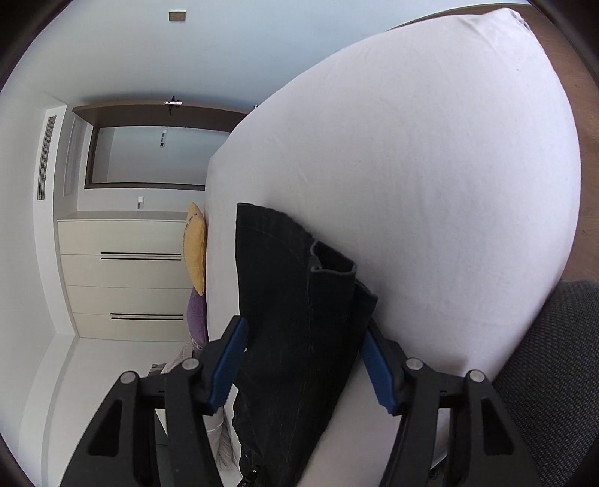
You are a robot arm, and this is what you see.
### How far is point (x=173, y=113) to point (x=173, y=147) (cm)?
145.7 cm

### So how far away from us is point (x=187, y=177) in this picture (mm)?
3483 mm

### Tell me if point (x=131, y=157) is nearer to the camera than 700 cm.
yes

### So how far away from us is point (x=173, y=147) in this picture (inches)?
126.6 in

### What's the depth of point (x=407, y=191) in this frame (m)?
0.120 m

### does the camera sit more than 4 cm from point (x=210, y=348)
yes

